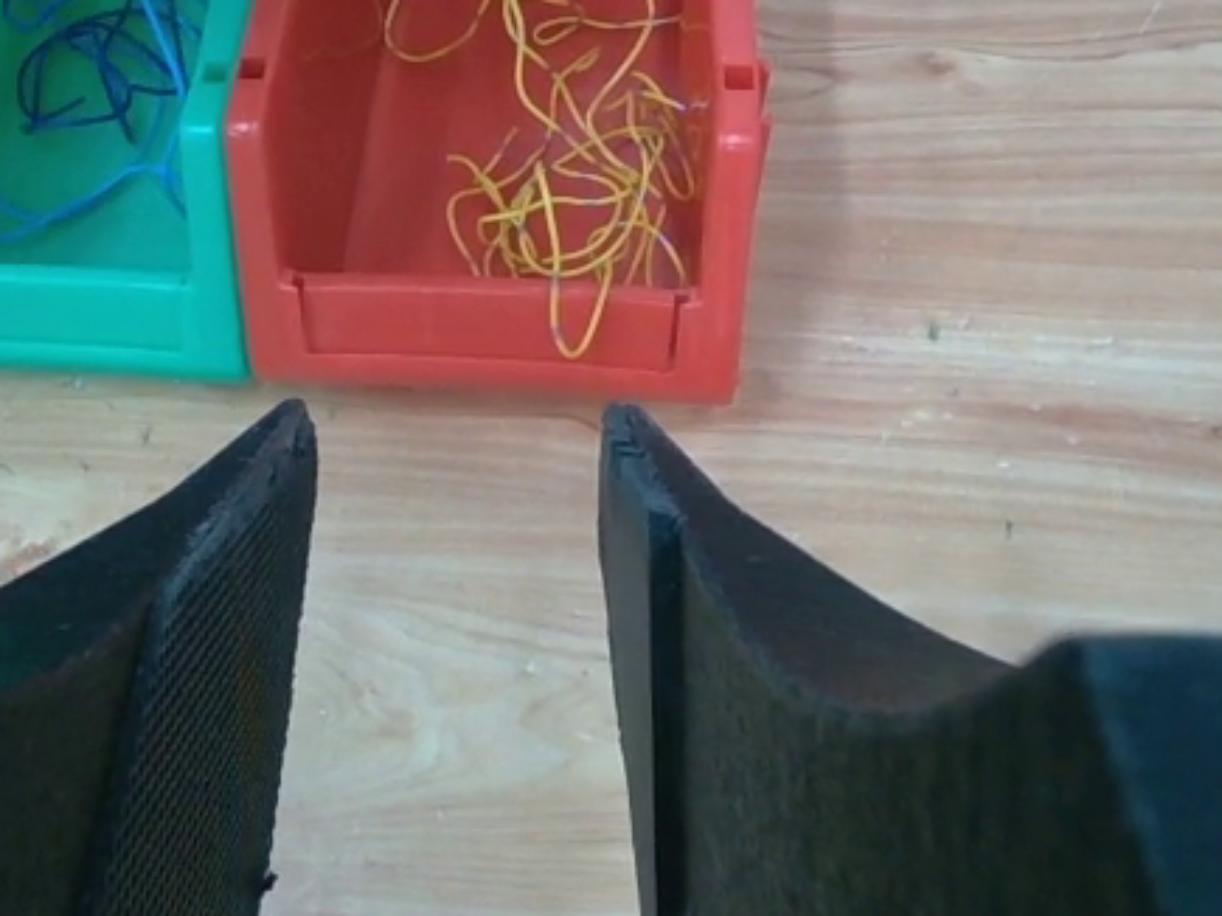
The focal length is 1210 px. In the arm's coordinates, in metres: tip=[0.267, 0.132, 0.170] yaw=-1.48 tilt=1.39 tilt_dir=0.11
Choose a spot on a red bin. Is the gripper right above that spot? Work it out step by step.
Red bin: pixel (507, 327)
Going straight down, the gripper lands at: (563, 698)
Error right in the picture ≈ -0.009 m
Error up in the picture ≈ 0.077 m
Picture right, in the arm's axes = (cos(yaw), sin(yaw)) = (cos(-1.48), sin(-1.48)) = (0.091, -0.996)
Picture up, in the arm's axes = (-sin(yaw), cos(yaw)) = (0.996, 0.091)
Move = error right × picture right + error up × picture up = -0.009 × (0.091, -0.996) + 0.077 × (0.996, 0.091) = (0.076, 0.016) m
Target = tip + move = (0.267, 0.132) + (0.076, 0.016) = (0.343, 0.148) m
Distance to move = √(0.076² + 0.016²) = 0.078 m
Lined up (within 0.02 m)? 0.078 ≥ 0.02, so no
